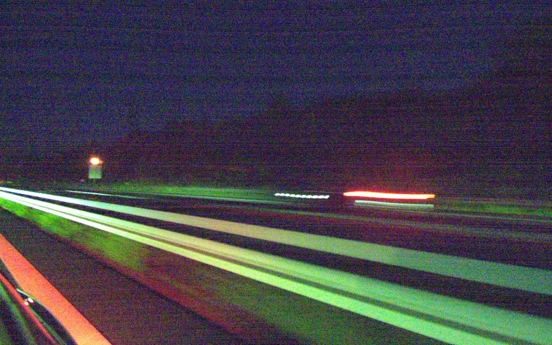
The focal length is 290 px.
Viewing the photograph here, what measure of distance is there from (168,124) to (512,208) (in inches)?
2236

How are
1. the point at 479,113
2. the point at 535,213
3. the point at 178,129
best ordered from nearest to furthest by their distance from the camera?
the point at 535,213 → the point at 479,113 → the point at 178,129

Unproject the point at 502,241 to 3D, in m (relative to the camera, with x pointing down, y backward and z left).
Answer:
(0.91, -3.87, -3.12)

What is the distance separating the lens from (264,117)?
1684 inches

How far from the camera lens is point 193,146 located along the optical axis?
48293 millimetres

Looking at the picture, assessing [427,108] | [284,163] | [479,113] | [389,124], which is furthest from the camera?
[284,163]

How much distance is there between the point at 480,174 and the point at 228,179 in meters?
28.7

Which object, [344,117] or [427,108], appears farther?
[344,117]

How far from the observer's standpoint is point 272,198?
92.4ft

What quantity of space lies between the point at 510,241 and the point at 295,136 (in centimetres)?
3186

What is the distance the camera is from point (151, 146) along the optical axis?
62.1 meters

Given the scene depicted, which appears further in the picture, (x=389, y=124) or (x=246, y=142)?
(x=246, y=142)

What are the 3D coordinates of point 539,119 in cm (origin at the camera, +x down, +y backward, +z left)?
(-353, -1997, -1863)

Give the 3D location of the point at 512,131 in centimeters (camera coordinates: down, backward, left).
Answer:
(-278, -2060, -1726)

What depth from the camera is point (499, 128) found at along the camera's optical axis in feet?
68.6

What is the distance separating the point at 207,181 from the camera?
144 feet

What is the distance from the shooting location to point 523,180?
1940 cm

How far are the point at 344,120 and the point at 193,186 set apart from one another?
79.4ft

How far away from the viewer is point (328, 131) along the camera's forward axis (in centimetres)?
3208

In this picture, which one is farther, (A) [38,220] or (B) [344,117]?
(B) [344,117]

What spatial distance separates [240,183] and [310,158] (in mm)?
11247

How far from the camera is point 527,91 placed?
20.9 m

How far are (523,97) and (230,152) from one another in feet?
104
